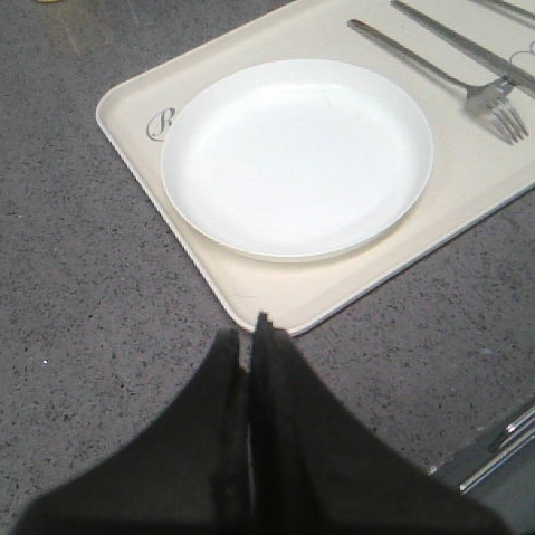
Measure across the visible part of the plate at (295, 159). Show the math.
Real size ≈ 18.2 cm
Edge pixels: (162, 160), (432, 160)
Apparent size = 432 - 162 = 270 px
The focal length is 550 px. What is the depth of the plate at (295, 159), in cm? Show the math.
Distance = focal length × real size / apparent size = 550 × 18.2 / 270 = 37.1 cm
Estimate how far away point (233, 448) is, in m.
0.076
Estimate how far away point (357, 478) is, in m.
0.063
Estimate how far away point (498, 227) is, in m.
0.340
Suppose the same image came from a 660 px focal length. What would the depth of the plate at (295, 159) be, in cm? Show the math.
Distance = focal length × real size / apparent size = 660 × 18.2 / 270 = 44.5 cm
